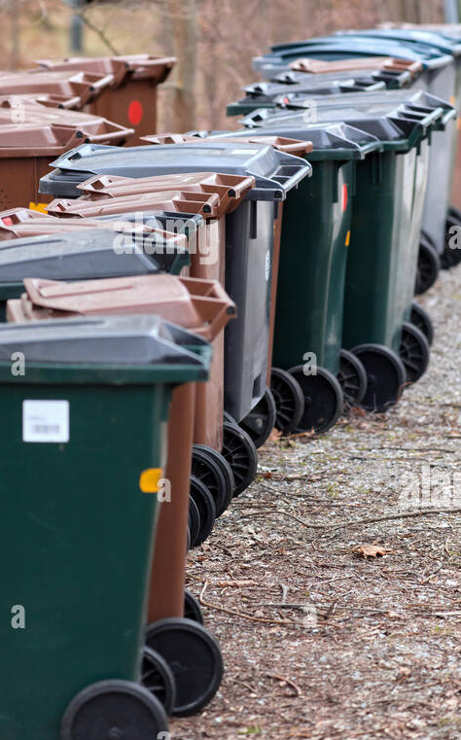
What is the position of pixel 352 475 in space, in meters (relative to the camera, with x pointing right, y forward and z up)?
(0.51, 12.31, -0.44)

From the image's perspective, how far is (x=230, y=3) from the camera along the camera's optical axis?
32.2 m

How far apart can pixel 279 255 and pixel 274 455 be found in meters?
0.88

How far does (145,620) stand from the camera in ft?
23.7

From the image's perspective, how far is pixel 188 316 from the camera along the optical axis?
7.42 meters

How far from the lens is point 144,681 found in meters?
7.58

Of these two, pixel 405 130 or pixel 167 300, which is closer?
pixel 167 300

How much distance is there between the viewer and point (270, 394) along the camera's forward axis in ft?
39.9

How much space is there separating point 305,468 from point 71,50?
36.8 meters

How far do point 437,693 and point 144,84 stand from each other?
34.6 feet

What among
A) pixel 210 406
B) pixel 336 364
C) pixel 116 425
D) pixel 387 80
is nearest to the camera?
pixel 116 425

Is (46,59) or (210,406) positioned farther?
(46,59)

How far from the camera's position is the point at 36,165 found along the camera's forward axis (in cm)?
1296

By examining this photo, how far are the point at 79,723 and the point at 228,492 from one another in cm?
333

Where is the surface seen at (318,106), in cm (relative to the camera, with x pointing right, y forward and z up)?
(44, 1454, 131)

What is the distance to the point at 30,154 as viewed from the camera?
12875 mm

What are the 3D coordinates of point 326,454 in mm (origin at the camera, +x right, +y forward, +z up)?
(419, 12857, -370)

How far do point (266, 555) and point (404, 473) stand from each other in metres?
1.96

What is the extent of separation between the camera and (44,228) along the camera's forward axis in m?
9.14

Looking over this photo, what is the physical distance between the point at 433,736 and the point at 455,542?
2993mm

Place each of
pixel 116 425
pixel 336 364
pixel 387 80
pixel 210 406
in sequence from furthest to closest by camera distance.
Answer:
pixel 387 80
pixel 336 364
pixel 210 406
pixel 116 425

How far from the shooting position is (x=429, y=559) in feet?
34.4

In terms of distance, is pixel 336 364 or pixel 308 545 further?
pixel 336 364
